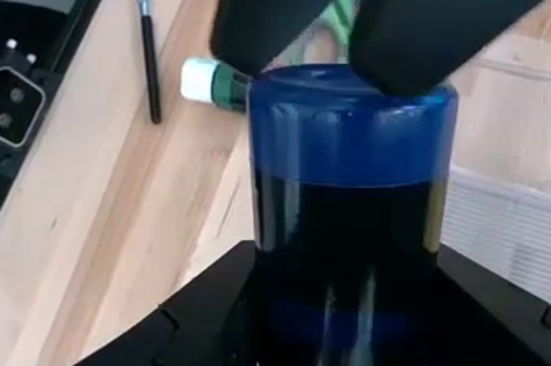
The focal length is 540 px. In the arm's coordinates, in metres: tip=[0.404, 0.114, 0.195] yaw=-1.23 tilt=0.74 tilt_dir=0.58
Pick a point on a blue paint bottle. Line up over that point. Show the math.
Blue paint bottle: pixel (347, 216)
Spot straight below the gripper: (348, 269)
Gap right in the image: about 0.004 m
Gap up in the image: about 0.001 m
Image right, in the arm's axes = (cos(yaw), sin(yaw)) = (cos(-1.23), sin(-1.23)) = (0.334, -0.942)
Image up, in the arm's axes = (-sin(yaw), cos(yaw)) = (0.942, 0.334)
Move = gap right * image right + gap up * image up = 0.004 * (0.334, -0.942) + 0.001 * (0.942, 0.334) = (0.002, -0.003) m
New position = tip + move = (0.404, 0.114) + (0.002, -0.003) = (0.406, 0.111) m
Length of the move = sqrt(0.002^2 + (-0.003)^2) = 0.004 m
Already lined up (within 0.02 m)? 0.004 < 0.02, so yes
